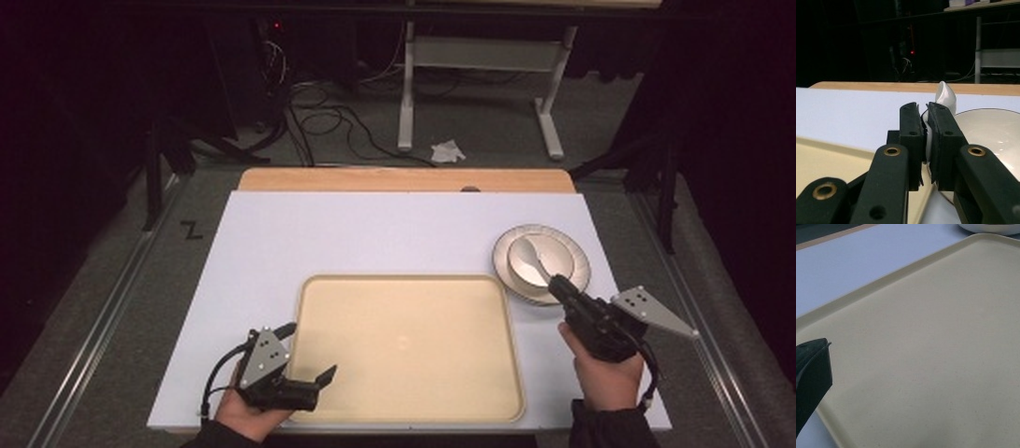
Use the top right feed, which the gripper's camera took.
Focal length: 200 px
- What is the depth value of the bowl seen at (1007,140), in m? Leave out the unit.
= 0.236
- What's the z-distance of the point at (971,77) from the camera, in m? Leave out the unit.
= 1.822
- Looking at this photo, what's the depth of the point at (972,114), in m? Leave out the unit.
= 0.250
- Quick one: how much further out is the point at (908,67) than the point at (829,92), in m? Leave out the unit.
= 1.374
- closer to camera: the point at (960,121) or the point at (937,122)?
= point at (937,122)
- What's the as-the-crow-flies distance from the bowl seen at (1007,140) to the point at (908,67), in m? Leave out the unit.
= 1.777
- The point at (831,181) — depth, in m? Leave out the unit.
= 0.061
